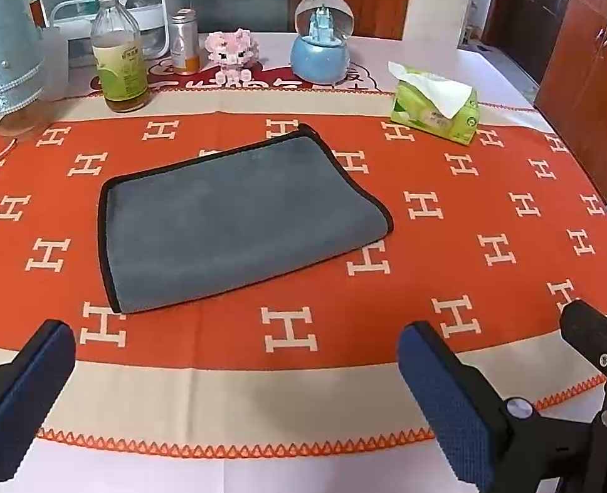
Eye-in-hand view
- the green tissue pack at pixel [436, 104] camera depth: 0.493 meters.
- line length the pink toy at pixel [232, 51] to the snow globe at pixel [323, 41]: 0.150 meters.
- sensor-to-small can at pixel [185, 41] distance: 0.558 meters.
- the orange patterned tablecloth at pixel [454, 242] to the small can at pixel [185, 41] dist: 0.517 meters.
